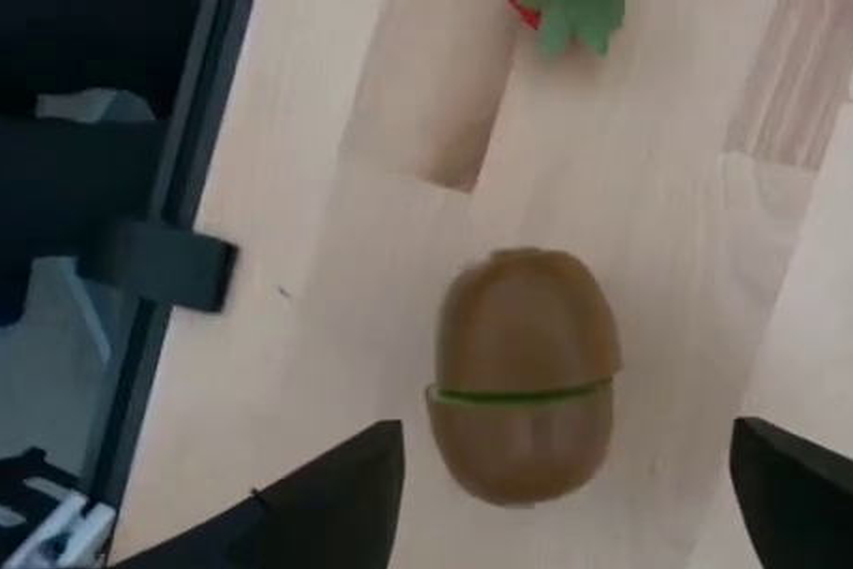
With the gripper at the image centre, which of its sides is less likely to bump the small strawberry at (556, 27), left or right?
left
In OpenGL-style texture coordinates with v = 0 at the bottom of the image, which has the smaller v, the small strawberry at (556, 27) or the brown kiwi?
the brown kiwi
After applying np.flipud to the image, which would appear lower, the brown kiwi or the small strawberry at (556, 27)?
the small strawberry
